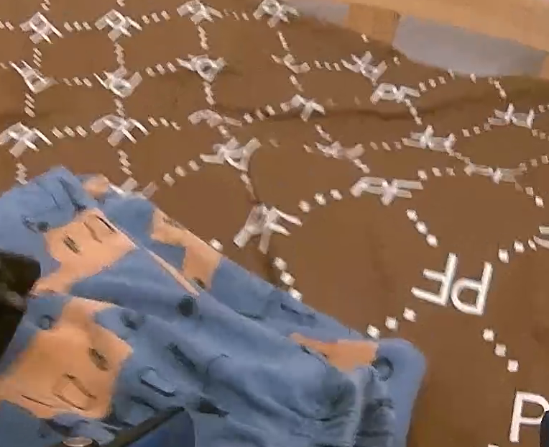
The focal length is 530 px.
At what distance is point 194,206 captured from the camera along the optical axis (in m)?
0.288

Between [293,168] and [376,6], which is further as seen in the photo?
[376,6]

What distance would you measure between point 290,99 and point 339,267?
0.642 ft

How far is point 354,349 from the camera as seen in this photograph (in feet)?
0.641

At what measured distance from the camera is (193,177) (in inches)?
12.13

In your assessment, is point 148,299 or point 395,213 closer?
point 148,299

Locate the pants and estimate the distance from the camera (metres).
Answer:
[189, 332], 0.179 metres

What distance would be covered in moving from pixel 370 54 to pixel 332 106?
105mm

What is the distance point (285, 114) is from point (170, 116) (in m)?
0.083

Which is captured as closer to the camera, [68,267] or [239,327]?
[239,327]

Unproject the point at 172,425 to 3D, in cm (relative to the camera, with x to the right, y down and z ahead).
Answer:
(-2.4, 4.4, 11.3)

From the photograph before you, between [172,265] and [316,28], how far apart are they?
31.4 centimetres

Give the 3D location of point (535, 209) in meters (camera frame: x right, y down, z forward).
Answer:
(0.134, -0.010, 0.255)

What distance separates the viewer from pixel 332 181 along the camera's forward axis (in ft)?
0.944

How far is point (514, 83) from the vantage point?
1.289 ft

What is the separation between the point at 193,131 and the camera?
1.190 ft

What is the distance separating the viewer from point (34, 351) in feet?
0.557

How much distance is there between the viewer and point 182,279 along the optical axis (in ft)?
0.730
